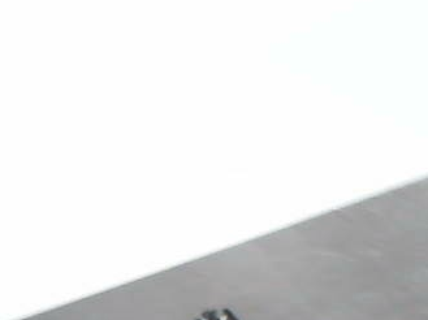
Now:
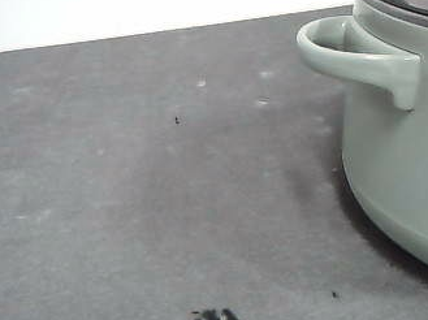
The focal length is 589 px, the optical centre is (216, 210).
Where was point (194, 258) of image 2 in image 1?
out of view
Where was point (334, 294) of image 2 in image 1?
out of view
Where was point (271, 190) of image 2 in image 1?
out of view
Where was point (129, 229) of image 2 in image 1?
out of view
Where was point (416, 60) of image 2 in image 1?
out of view
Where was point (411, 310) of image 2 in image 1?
out of view
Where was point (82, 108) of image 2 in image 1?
out of view
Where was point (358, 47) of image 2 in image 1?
out of view
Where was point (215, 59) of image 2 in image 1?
out of view
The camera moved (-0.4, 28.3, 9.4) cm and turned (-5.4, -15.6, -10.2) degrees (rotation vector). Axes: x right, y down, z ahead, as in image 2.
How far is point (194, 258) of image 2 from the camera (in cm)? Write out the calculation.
In image 1: out of view, so can't triangulate
Estimated depth ~ 35.2 cm
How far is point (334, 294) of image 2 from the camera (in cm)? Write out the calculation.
In image 1: out of view, so can't triangulate
Estimated depth ~ 31.3 cm
